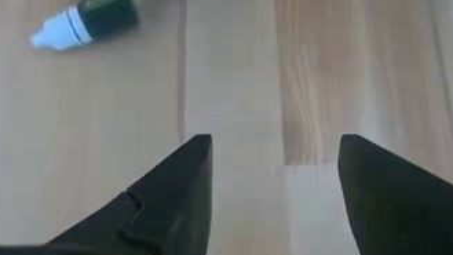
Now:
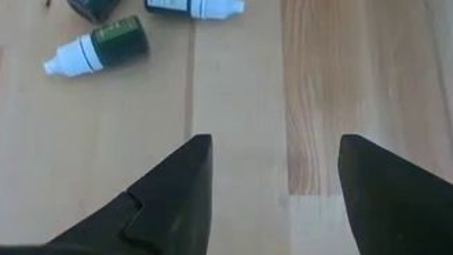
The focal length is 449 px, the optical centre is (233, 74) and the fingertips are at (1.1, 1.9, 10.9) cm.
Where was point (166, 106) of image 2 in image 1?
[159, 80]
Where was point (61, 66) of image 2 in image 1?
[49, 40]
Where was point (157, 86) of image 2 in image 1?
[149, 57]
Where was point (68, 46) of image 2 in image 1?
[55, 19]
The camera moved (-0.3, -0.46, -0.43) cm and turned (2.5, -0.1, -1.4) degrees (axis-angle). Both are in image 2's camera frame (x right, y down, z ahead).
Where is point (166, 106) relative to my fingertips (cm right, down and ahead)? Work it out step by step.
Same point in image 1: (159, 80)
Lens distortion: small
Corrected for the turn = (159, 80) rotated by (-2.5, 0.1, 1.4) degrees = (159, 98)
Shift in y = 98 - 106 = -8 px, too small to triangulate
Depth by eye ≈ 21.2 cm
Right of the camera = (x - centre x) * depth / focal length = (166 - 233) * 21.2 / 449 = -3.2 cm
Down from the camera = (y - centre y) * depth / focal length = (106 - 74) * 21.2 / 449 = 1.5 cm
From the fingertips = (right, down, depth) - fingertips = (-3.2, 1.5, 21.2) - (1.1, 1.9, 10.9) = (-4.3, -0.4, 10.3) cm
If I closed now, would that point be between the fingertips? no
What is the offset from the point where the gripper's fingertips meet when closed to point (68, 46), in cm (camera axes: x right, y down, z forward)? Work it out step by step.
Same point in image 1: (55, 19)
Lens distortion: small
Corrected for the turn = (55, 19) rotated by (-2.5, 0.1, 1.4) degrees = (58, 35)
Shift in y = 35 - 46 = -11 px
Pixels from centre = 35 - 74 = -39 px
Depth = (focal length * move down - pixels from centre * move ahead) / shift = (449 * (-0.46) - (-39) * (-0.43)) / (-11) = (-206.54 - 16.77) / (-11) = -223.31 / (-11) = 20.3 cm
Right of the camera = (x - centre x) * depth / focal length = (68 - 233) * 20.3 / 449 = -7.5 cm
Down from the camera = (y - centre y) * depth / focal length = (46 - 74) * 20.3 / 449 = -1.3 cm
From the fingertips = (right, down, depth) - fingertips = (-7.5, -1.3, 20.3) - (1.1, 1.9, 10.9) = (-8.6, -3.2, 9.4) cm
If I closed now, would that point be between the fingertips? no
